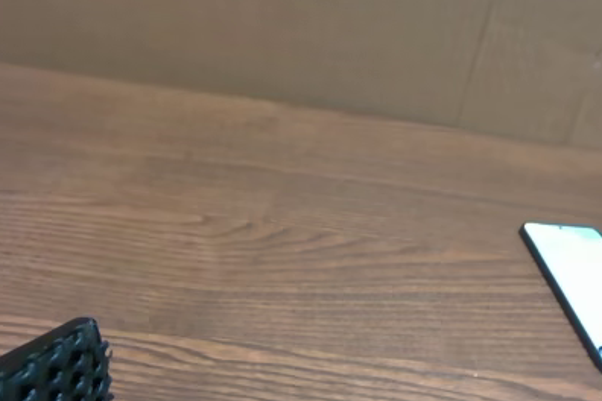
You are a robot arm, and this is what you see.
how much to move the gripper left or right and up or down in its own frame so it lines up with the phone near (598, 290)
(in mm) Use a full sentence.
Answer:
To line the gripper up with the phone near (598, 290) in its own frame, it should move 194 mm right and 174 mm down.
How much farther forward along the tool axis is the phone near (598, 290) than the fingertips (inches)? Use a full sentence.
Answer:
For the fingertips to be even with the phone near (598, 290), the arm must advance 9.0 in.
